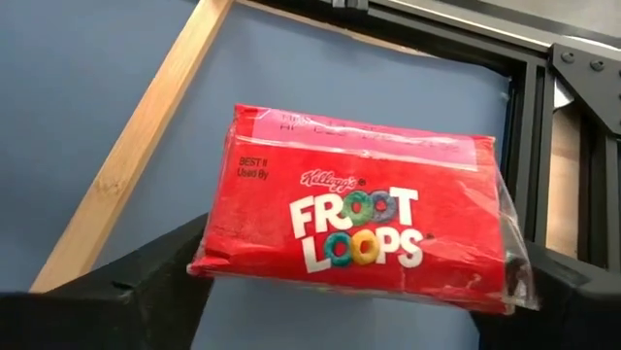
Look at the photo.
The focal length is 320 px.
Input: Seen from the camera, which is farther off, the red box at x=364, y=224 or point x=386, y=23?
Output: Point x=386, y=23 is more distant.
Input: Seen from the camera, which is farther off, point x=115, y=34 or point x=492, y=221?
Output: Point x=115, y=34 is more distant.
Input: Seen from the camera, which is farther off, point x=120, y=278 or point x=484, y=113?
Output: Point x=484, y=113 is more distant.
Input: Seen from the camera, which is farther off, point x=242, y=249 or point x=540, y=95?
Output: Point x=540, y=95 is more distant.
